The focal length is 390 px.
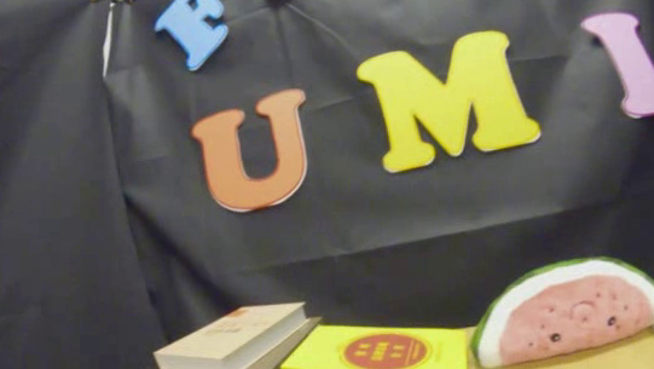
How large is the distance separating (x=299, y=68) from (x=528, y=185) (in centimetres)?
66.7

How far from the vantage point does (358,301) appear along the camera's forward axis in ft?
2.854

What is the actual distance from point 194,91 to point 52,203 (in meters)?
0.592

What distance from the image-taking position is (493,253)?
2.549ft

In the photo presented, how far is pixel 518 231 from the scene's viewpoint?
76.0cm

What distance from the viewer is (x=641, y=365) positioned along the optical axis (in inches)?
12.86

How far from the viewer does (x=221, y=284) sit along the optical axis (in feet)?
3.238

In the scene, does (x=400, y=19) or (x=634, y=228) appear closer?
(x=634, y=228)

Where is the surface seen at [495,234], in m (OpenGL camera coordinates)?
(0.361, -0.114, -0.777)

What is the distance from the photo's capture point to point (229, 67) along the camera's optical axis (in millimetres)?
1110

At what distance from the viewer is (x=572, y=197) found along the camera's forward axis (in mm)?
720

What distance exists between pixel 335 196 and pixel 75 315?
82.6 centimetres

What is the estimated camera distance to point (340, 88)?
3.126 feet

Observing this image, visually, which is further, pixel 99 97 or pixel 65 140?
pixel 99 97

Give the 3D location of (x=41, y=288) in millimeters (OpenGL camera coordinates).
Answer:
(-810, -295, -836)

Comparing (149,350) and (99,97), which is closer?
(149,350)

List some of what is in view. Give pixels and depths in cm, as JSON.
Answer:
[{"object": "yellow book", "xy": [386, 361], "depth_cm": 48.5}, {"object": "watermelon-slice plush toy", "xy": [568, 313], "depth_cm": 43.5}, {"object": "pale book", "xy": [235, 336], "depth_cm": 56.5}]

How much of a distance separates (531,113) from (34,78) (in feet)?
4.930
